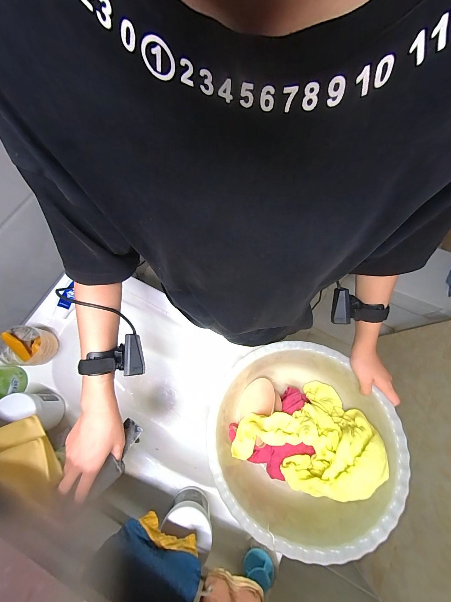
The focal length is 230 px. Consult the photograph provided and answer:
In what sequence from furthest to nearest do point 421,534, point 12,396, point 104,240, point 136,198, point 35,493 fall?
point 421,534
point 12,396
point 35,493
point 104,240
point 136,198

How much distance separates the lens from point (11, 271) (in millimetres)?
786

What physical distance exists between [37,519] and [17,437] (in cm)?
13.8

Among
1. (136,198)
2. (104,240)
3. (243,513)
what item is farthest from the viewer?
(243,513)

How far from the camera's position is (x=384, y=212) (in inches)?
7.06

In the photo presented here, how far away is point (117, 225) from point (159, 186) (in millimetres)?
92

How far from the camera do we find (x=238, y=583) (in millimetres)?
328

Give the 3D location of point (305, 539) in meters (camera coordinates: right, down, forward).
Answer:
(0.138, 0.414, 0.392)

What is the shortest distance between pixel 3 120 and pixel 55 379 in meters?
0.591

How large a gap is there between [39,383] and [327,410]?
0.709 m

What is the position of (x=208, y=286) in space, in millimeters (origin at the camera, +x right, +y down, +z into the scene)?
(-23, -21, 318)

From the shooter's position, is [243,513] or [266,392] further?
[266,392]

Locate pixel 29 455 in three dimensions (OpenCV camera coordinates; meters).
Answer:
(-0.313, 0.248, 0.361)

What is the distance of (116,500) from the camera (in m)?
0.471

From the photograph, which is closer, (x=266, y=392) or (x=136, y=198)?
(x=136, y=198)

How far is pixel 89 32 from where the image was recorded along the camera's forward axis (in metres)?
0.132

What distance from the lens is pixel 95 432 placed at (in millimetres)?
345

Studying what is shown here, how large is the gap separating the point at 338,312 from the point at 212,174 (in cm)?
37.5

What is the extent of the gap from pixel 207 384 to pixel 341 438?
0.366 meters

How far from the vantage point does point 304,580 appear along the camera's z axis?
1.938 ft

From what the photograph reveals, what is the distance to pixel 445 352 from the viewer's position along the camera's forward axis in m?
0.872

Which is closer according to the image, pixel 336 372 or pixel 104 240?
pixel 104 240

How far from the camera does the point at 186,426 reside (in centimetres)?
65.5
